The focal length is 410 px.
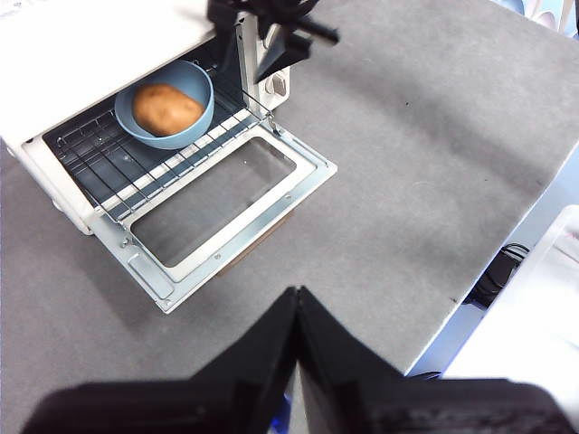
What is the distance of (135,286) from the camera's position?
1.708 ft

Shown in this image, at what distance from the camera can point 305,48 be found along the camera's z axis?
0.48 m

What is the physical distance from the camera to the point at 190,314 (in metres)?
0.50

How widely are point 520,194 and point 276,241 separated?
0.37m

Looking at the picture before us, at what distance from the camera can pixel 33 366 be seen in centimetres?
46.8

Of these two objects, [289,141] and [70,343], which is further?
[289,141]

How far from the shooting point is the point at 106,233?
506 mm

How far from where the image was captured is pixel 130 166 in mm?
576

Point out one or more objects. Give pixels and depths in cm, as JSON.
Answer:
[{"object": "blue bowl", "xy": [172, 142], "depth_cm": 51.3}, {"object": "potato", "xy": [166, 108], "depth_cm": 49.5}]

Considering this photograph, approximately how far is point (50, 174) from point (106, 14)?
0.20 meters

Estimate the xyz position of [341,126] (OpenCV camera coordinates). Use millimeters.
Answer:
(74, -150, 671)

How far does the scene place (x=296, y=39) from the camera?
471mm

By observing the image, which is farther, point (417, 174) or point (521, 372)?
point (417, 174)

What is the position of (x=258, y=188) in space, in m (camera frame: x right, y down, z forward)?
(-0.056, -0.043, 0.603)

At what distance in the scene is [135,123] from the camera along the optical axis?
0.52 m

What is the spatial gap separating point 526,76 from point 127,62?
2.204 feet

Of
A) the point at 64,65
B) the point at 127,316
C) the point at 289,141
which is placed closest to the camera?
the point at 64,65

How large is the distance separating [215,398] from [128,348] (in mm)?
483
